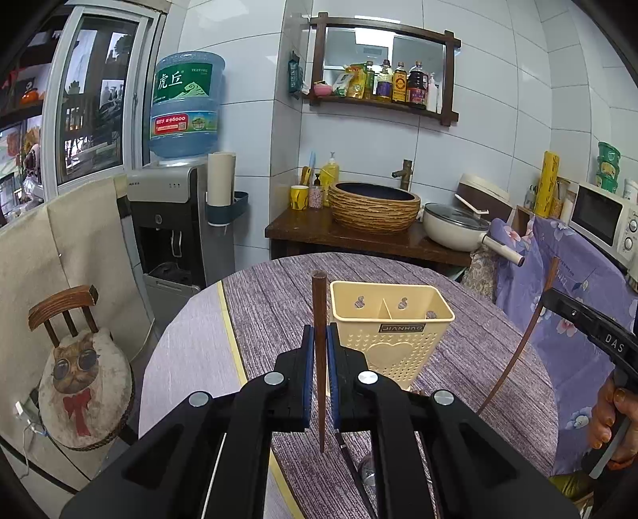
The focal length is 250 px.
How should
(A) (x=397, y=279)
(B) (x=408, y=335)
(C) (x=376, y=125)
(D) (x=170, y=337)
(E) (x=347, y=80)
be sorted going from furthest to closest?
(C) (x=376, y=125) → (E) (x=347, y=80) → (A) (x=397, y=279) → (D) (x=170, y=337) → (B) (x=408, y=335)

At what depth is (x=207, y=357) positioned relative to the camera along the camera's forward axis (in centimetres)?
34.6

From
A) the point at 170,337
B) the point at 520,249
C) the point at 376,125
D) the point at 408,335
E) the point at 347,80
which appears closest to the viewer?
the point at 408,335

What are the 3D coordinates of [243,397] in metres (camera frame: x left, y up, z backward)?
(0.023, -0.039, -0.064)

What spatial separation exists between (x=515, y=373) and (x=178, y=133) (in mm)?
1074

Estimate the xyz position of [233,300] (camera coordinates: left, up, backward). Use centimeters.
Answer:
(18.1, -6.8, -48.4)

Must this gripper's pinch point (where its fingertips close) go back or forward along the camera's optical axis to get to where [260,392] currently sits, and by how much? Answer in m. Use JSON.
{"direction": "back", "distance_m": 0.063}

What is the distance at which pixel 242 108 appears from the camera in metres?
0.736

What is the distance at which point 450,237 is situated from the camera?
79.2 centimetres

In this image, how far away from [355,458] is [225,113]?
105.2 cm

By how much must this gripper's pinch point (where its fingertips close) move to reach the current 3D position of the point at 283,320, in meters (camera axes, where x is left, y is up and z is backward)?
(0.068, -0.063, -0.316)

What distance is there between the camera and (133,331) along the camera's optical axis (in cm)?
77.6

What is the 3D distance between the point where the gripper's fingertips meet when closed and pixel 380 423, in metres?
0.078

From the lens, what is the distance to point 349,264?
26.34 inches

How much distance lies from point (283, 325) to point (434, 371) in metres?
0.282

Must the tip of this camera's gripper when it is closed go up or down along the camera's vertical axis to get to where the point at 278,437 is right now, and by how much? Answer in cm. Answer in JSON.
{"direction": "down", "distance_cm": 17.6}

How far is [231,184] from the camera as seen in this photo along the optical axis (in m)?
0.698

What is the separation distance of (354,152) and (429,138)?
0.401 metres

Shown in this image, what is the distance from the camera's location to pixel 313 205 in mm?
1145

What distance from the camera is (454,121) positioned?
94.4 centimetres

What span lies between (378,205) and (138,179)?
0.836m

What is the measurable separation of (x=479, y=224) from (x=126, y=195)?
1.329 meters

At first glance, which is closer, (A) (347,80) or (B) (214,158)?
(B) (214,158)

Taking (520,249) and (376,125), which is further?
(376,125)

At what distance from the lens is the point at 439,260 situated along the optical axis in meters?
0.826

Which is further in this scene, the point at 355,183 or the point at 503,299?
the point at 355,183

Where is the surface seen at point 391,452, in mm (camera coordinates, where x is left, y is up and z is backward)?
(-17, -43, -44)
